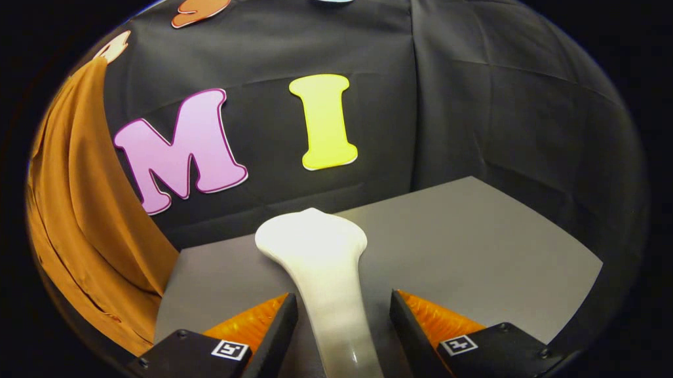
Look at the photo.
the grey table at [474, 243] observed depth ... 18.0 centimetres
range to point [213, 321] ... 13.1 centimetres
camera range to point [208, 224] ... 55.6 centimetres
